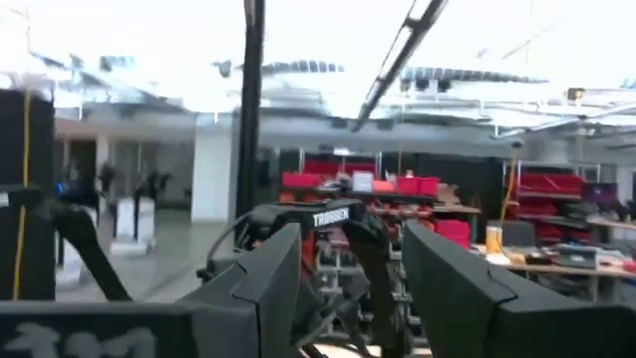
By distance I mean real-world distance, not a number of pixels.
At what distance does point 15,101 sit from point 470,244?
316.2 cm

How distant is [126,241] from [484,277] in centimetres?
474.8

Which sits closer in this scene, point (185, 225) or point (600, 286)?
point (600, 286)

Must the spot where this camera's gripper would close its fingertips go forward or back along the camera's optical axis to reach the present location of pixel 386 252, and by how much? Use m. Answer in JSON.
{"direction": "forward", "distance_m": 0.521}

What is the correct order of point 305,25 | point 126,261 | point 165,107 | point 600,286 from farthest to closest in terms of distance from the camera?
1. point 165,107
2. point 126,261
3. point 305,25
4. point 600,286

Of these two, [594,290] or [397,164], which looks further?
[397,164]

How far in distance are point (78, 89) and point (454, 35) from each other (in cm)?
464.3

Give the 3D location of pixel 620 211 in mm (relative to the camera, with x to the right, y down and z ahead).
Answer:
(3466, 349, 3669)

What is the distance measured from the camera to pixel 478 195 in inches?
181.35

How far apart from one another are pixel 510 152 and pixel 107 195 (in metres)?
5.630

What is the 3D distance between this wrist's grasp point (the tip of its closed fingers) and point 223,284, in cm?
5.4

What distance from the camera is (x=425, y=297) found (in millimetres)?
85

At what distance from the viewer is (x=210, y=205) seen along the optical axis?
4565 millimetres

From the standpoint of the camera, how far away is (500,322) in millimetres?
56

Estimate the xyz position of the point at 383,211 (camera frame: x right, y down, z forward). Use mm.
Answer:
(454, 217, 2307)

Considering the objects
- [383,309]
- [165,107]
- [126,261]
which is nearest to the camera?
[383,309]

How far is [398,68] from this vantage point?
108.35 inches

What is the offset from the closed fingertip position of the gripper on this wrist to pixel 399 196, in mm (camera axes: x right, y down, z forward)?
(562, 92, 2190)

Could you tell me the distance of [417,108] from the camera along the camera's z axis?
15.375 ft

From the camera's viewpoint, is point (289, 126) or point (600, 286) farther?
point (289, 126)

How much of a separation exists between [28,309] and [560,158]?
584.1 centimetres

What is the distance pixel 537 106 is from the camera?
462.5cm

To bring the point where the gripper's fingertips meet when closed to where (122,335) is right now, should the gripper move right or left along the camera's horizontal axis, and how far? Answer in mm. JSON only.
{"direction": "left", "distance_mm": 32}

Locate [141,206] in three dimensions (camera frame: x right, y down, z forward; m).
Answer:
(-2.352, 0.335, 4.217)

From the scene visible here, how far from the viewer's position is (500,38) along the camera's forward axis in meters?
3.382

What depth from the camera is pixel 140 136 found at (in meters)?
4.334

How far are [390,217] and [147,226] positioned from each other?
3.397 meters
